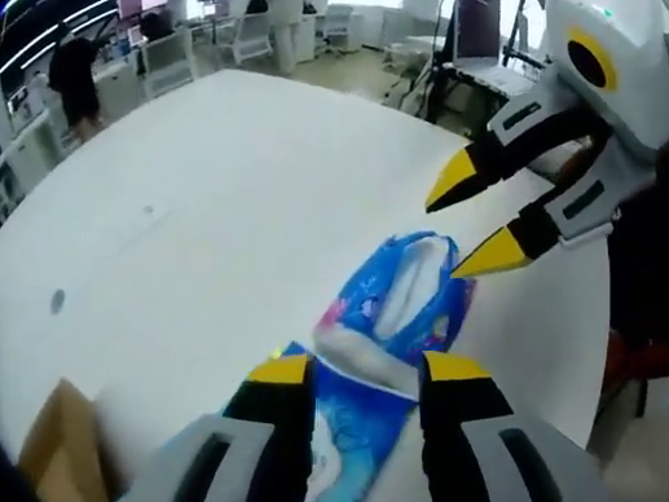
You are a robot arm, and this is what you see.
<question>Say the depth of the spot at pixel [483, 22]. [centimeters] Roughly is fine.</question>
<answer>42 cm.</answer>
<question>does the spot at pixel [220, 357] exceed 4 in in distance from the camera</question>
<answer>Yes.</answer>
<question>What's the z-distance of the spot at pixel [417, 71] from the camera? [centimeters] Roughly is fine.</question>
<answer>178 cm.</answer>
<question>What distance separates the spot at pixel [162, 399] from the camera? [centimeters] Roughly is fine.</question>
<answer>18 cm.</answer>
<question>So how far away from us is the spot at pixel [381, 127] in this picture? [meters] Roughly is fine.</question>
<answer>0.46 m.</answer>
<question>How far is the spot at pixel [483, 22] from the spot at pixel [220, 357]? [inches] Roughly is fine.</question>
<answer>32 in.</answer>
